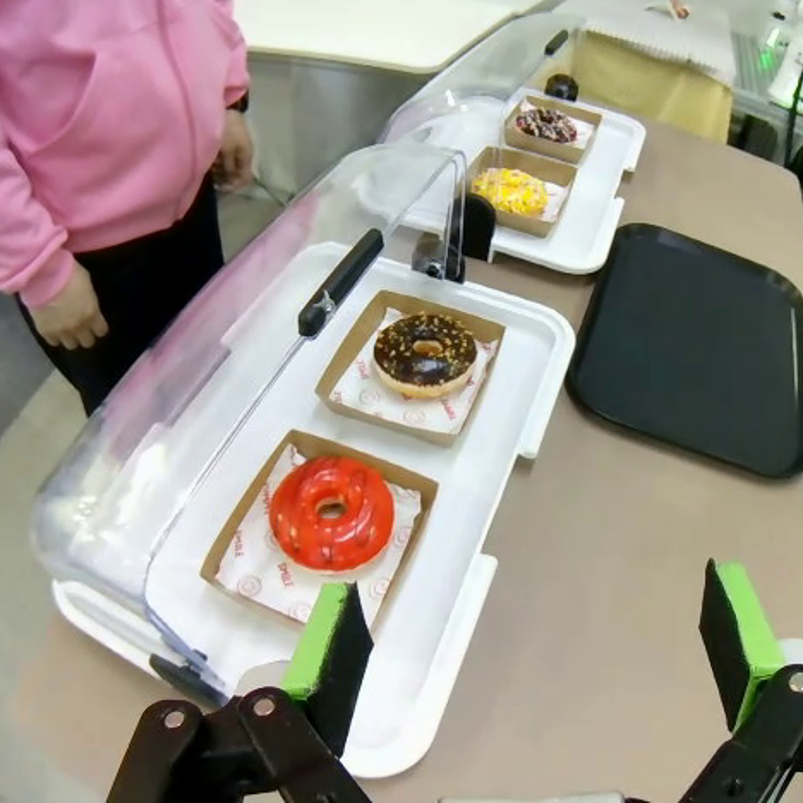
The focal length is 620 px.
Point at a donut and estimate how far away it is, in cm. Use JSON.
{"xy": [332, 512], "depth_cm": 44.7}
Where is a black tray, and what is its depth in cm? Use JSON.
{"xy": [694, 347], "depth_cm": 65.3}
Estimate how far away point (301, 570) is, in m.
0.44
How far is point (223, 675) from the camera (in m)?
0.37
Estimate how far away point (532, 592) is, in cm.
45.5
